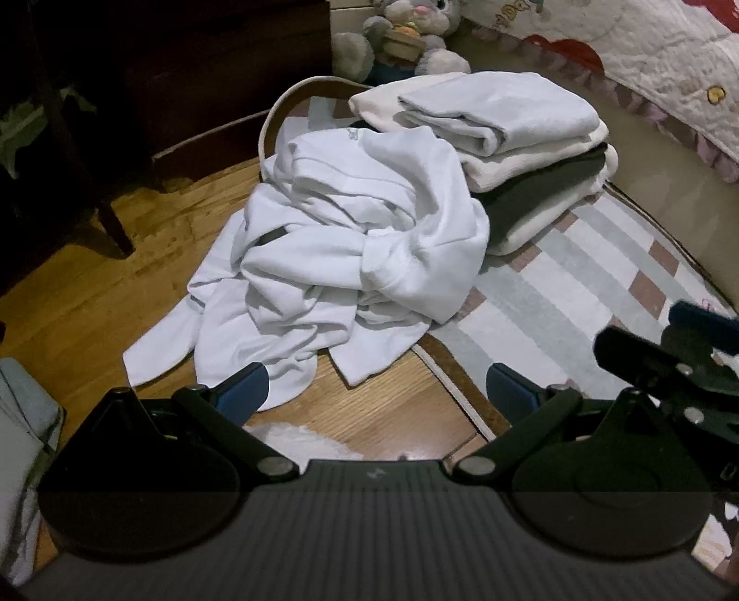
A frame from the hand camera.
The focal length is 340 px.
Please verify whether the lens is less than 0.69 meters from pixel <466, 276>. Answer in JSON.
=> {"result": true}
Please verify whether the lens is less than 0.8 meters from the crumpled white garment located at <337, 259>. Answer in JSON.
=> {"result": true}
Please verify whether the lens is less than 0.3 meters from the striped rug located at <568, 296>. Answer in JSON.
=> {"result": false}
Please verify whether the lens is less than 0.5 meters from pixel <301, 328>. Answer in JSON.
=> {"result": true}
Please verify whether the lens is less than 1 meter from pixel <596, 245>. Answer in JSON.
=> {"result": true}
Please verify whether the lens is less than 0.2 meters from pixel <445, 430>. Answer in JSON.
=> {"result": false}
